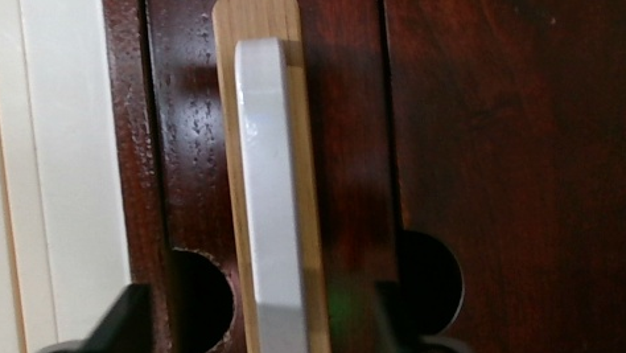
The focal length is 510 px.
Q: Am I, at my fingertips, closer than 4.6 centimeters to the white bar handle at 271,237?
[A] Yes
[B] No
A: A
